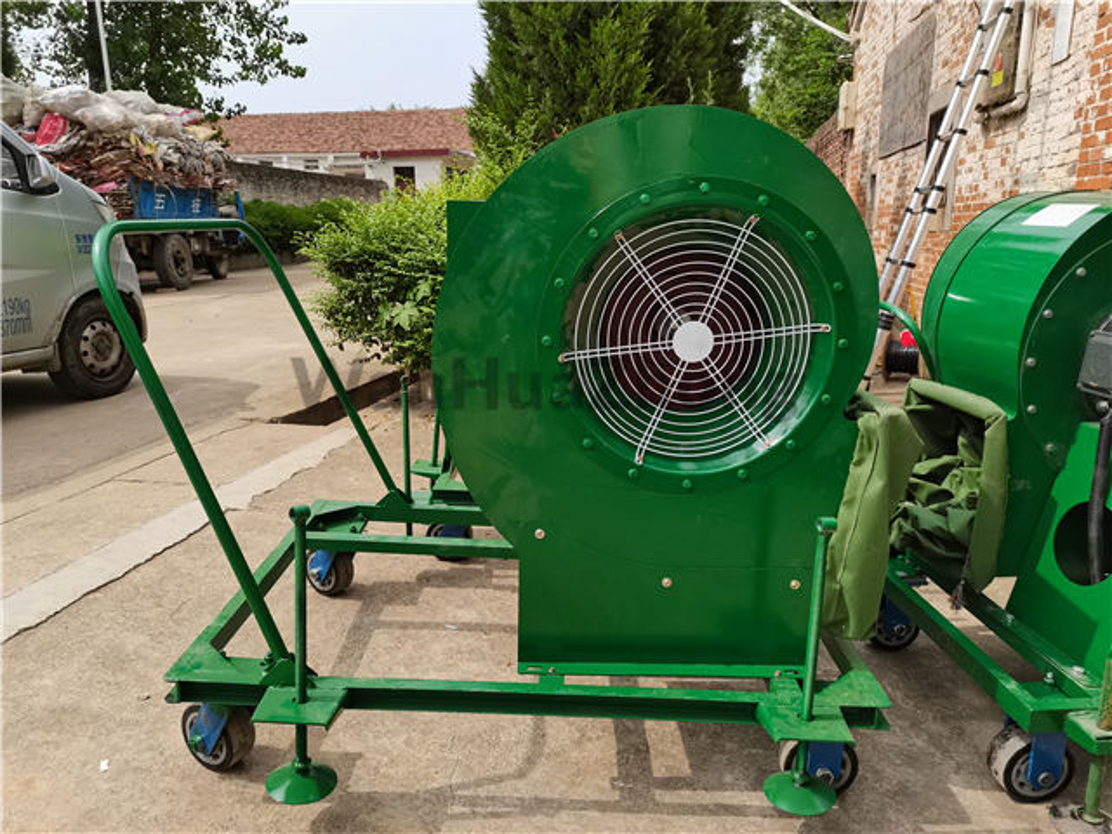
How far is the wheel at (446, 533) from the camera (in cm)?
270.0
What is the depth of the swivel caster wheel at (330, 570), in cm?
242.2
